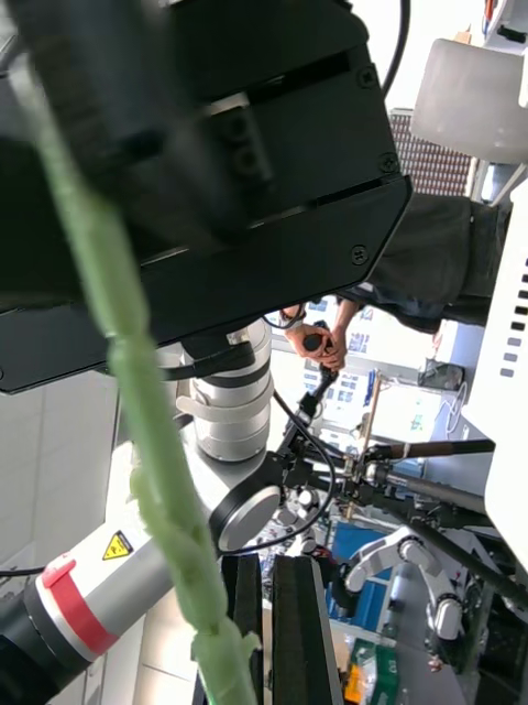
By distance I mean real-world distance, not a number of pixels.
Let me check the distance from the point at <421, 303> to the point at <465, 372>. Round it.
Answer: 3.1 meters
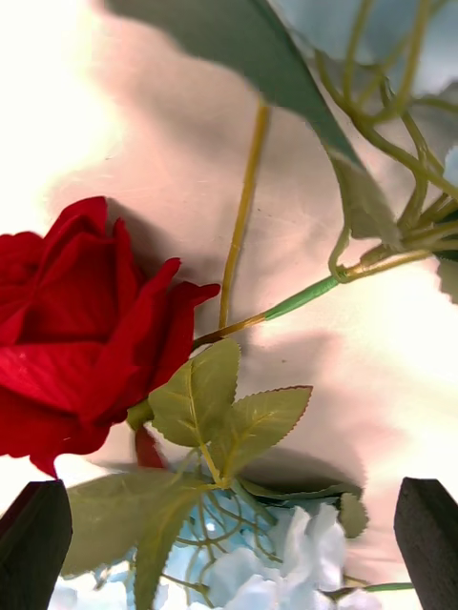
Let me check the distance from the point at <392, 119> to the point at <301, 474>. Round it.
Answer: 0.2 meters
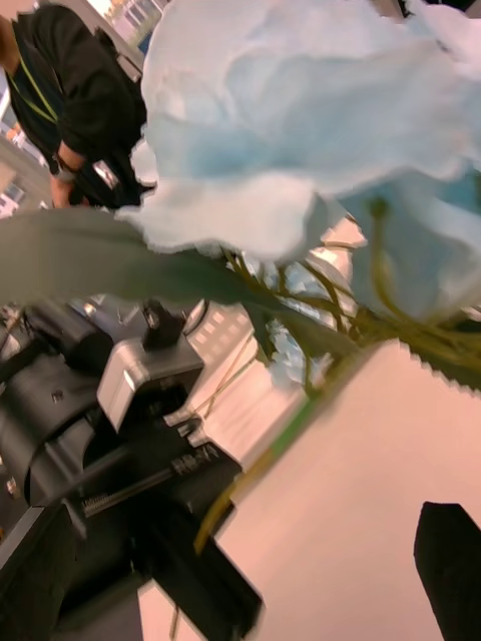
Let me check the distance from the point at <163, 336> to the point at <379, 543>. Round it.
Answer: 0.4 meters
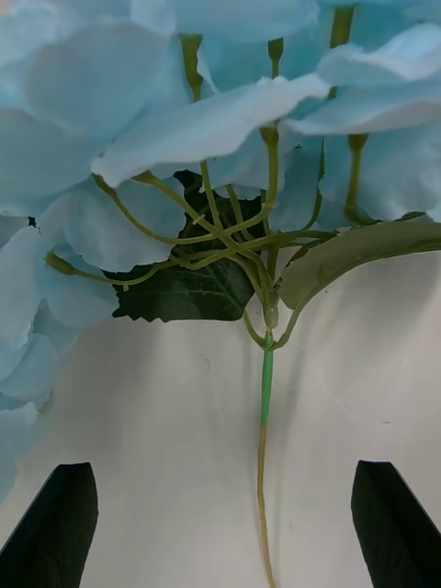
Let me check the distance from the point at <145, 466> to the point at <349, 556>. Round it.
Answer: 0.1 meters
